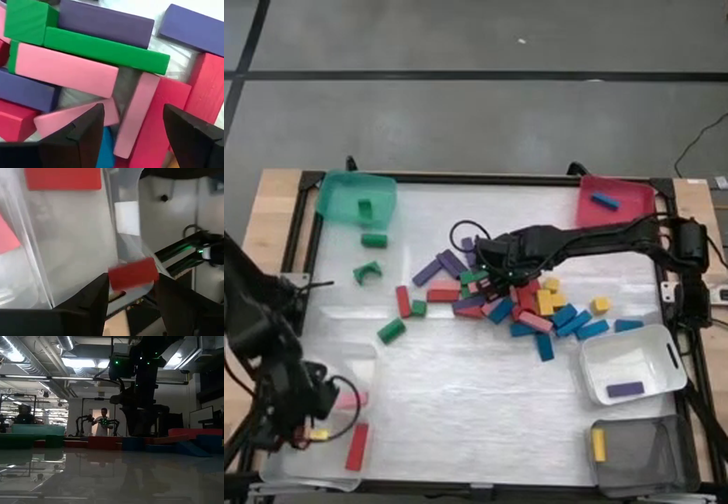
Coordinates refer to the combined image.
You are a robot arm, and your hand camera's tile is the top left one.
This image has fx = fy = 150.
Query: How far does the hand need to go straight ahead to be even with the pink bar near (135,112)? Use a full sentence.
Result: Along the gripper's pointing direction, the pink bar near (135,112) lies ahead of the fingertips by 11 mm.
